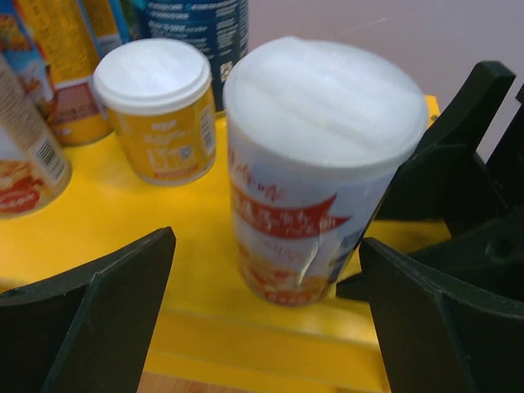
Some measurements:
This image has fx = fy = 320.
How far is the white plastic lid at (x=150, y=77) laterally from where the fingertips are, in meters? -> 0.067 left
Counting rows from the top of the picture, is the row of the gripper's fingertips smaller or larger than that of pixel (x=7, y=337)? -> smaller
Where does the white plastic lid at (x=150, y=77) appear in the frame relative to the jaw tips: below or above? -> above
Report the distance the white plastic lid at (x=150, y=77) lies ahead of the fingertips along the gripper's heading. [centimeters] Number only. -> 8.3
